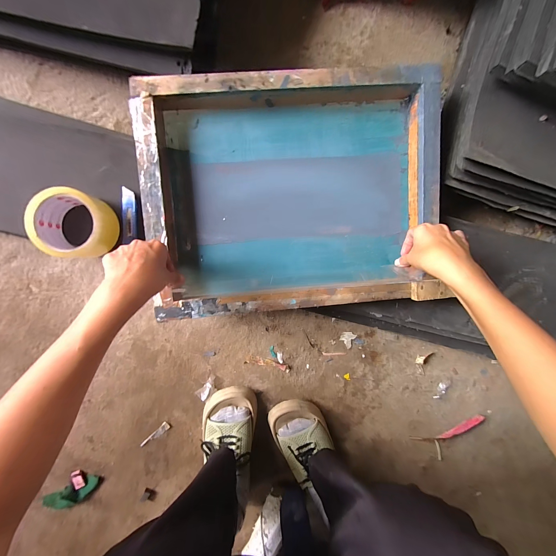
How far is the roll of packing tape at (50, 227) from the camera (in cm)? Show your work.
Endpoints: (23, 222), (119, 222)
Physical span ~ 14.4 cm
Apparent span = 119 - 23 = 96 px
Focal length ~ 240 px
Depth = focal length * physical span / apparent span = 240 * 14.4 / 96 = 36.0 cm
